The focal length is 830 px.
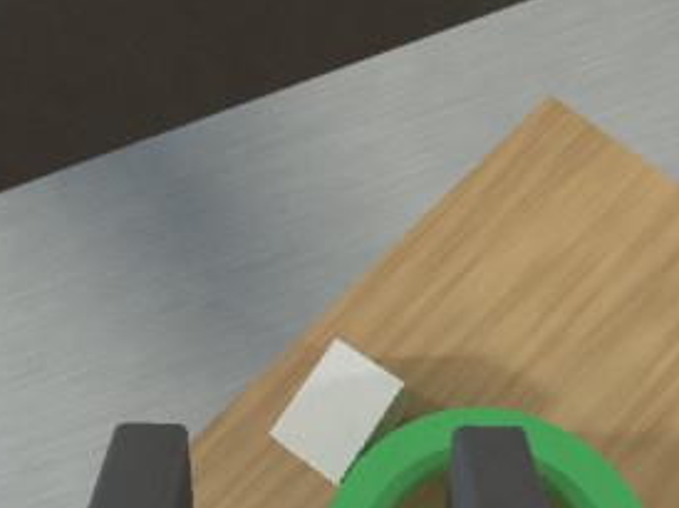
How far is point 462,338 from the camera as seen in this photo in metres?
0.314

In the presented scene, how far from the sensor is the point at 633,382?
30.0 cm

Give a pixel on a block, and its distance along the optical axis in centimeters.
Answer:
(340, 412), 28.0 centimeters

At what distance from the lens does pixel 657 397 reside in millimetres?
297

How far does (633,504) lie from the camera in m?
0.241

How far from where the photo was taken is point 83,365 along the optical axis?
33.2cm
